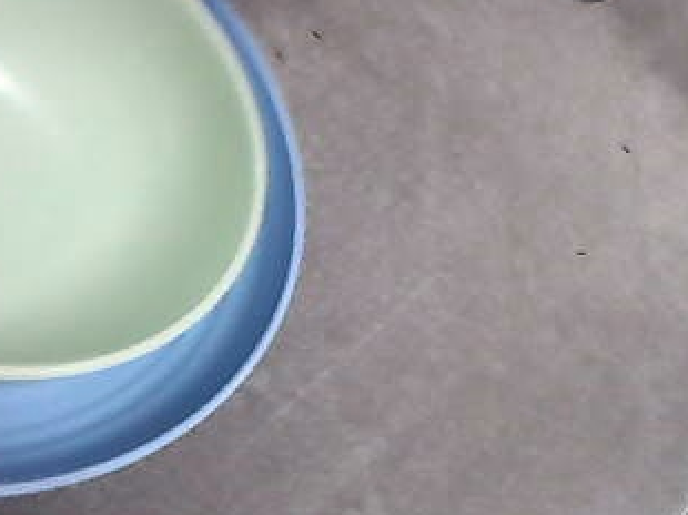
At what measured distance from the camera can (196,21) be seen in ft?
1.041

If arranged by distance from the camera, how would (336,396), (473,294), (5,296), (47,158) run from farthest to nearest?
(473,294), (336,396), (47,158), (5,296)

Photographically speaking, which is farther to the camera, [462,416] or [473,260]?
[473,260]

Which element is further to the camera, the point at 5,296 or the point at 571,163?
the point at 571,163

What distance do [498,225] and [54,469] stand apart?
0.762ft

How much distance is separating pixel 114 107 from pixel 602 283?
0.228 meters

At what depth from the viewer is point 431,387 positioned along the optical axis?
1.247 feet

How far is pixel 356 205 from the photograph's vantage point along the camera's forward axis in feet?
1.337

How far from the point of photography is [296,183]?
1.102ft

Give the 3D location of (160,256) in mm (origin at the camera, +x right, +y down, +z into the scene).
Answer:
(-53, 0, 307)

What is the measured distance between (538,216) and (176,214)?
19.2 cm

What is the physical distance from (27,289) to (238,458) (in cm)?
8.5

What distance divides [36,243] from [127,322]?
0.038 meters

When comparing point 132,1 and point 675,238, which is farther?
point 675,238

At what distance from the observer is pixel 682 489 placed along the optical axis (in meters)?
0.405

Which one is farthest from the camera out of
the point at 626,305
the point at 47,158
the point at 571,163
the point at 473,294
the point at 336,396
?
the point at 571,163

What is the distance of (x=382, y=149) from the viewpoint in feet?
1.407

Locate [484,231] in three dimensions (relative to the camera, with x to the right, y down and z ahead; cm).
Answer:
(6.0, -1.1, 43.1)

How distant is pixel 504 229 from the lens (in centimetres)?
43.7

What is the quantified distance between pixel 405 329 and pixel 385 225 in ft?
0.153

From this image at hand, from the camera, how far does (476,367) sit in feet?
1.291

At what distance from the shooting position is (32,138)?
12.45 inches

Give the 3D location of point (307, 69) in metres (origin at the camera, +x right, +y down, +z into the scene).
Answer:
(-0.014, -0.077, 0.433)
